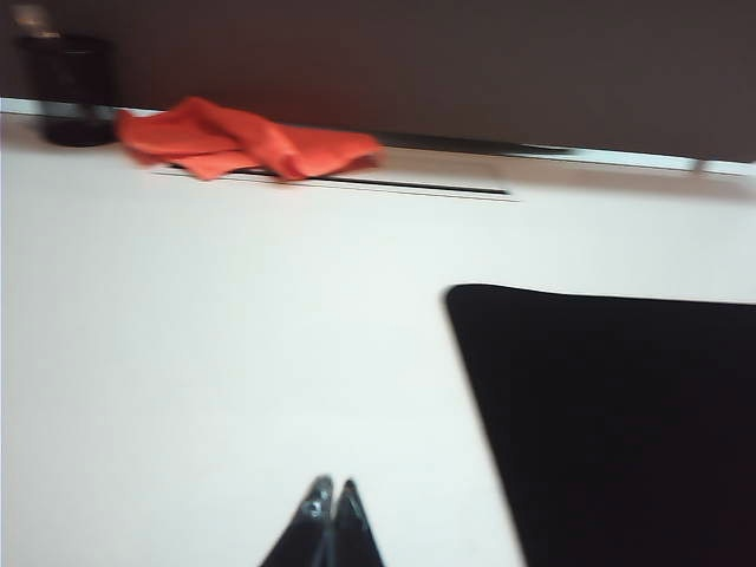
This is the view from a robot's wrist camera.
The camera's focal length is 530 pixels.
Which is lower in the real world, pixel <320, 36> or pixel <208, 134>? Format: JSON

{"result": "pixel <208, 134>"}

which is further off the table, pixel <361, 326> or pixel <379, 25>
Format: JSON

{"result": "pixel <379, 25>"}

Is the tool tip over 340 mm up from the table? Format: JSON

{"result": false}

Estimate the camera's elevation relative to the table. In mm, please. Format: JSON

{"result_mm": 225}

